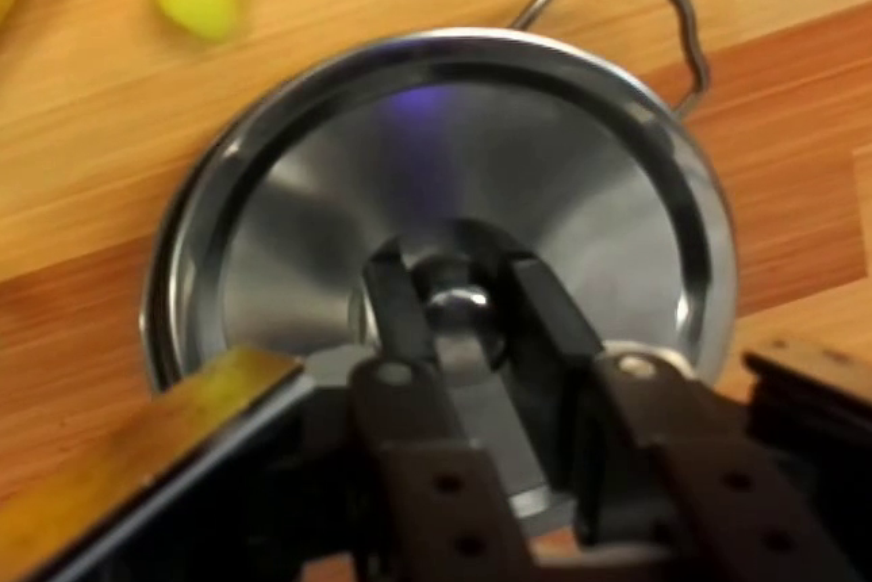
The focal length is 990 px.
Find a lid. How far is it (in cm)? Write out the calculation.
Location: (461, 125)
Edges: (170, 210), (723, 203)
Size in the image = sqrt((723 - 170)^2 + (210 - 203)^2) = 553 px
True size: about 9.7 cm
Distance = focal length * true size / size in the image = 990 * 9.7 / 553 = 17.4 cm
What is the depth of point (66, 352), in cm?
21.3
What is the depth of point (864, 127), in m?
0.207
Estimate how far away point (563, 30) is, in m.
0.198
